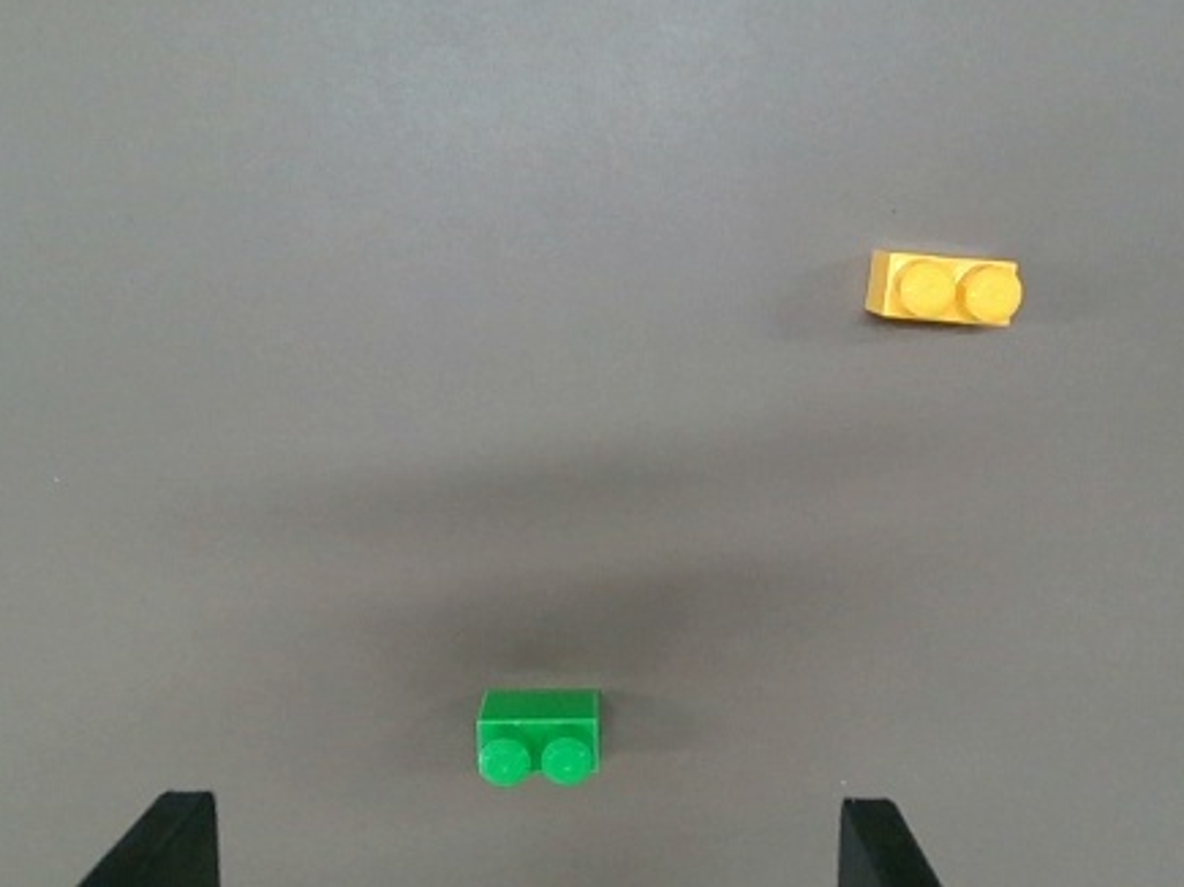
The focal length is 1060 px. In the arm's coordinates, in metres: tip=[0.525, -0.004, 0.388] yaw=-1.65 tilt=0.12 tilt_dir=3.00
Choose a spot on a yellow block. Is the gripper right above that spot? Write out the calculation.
Yellow block: pixel (951, 289)
Spot straight below the gripper: (584, 383)
Offset right in the image ~ 0.173 m
Offset up in the image ~ 0.051 m
Image right, in the arm's axes = (cos(yaw), sin(yaw)) = (cos(-1.65), sin(-1.65)) = (-0.079, -0.997)
Image up, in the arm's axes = (-sin(yaw), cos(yaw)) = (0.997, -0.079)
Move = offset right * image right + offset up * image up = 0.173 * (-0.079, -0.997) + 0.051 * (0.997, -0.079) = (0.037, -0.177) m
New position = tip + move = (0.525, -0.004) + (0.037, -0.177) = (0.562, -0.181) m
Distance to move = sqrt(0.037**2 + (-0.177)**2) = 0.181 m
Lined up (within 0.02 m)? 0.181 >= 0.02, so no
